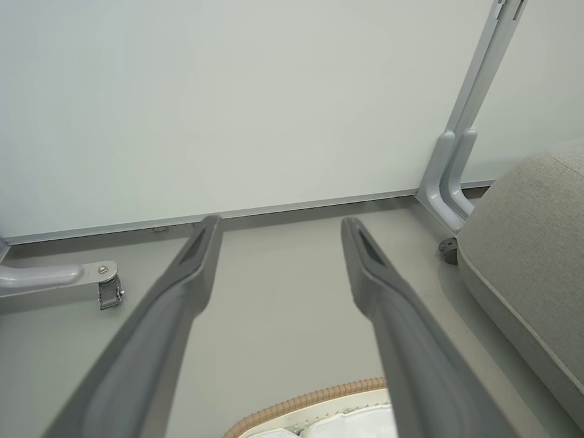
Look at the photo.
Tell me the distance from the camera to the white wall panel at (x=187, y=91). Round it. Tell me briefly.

Looks like 46 cm.

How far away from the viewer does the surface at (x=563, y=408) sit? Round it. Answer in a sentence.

Its depth is about 47 cm.

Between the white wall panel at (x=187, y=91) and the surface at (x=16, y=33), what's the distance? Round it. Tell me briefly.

Approximately 23 cm.

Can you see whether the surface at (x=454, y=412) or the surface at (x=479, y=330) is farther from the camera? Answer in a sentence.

The surface at (x=479, y=330) lies farther out.

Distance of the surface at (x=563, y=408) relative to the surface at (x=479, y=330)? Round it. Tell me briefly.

~15 cm

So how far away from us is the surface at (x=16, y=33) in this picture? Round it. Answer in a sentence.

Its depth is about 34 cm.

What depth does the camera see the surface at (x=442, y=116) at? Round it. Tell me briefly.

64 cm from the camera.

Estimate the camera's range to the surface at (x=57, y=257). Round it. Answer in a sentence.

I'd say 60 cm.

